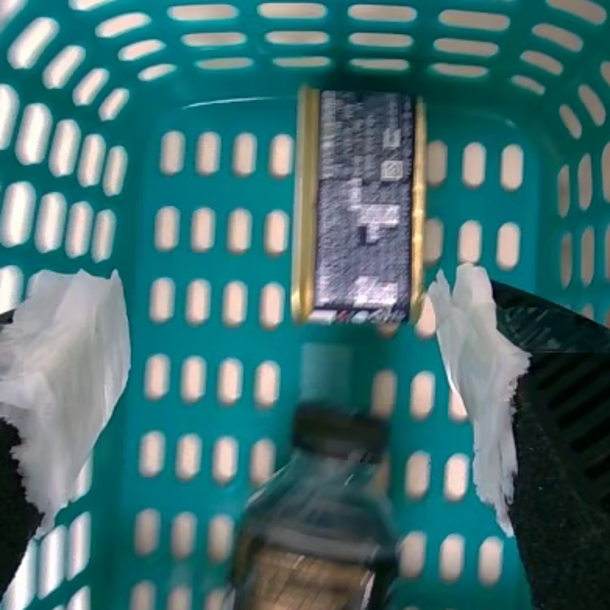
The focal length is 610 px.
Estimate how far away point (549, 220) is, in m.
0.279
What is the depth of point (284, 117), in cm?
29.7
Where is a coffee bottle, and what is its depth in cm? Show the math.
Position in the image: (314, 553)
Endpoints: (238, 535), (395, 562)
Apparent size = sqrt((395 - 238)**2 + (562 - 535)**2) = 159 px
Actual size ~ 5.9 cm
Depth = focal length * actual size / apparent size = 610 * 5.9 / 159 = 22.6 cm
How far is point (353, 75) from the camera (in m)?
0.277
